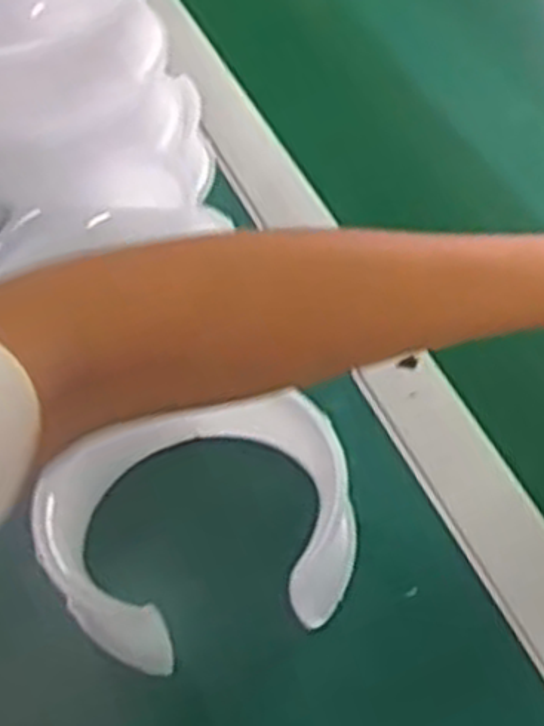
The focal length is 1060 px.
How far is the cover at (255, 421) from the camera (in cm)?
51.0
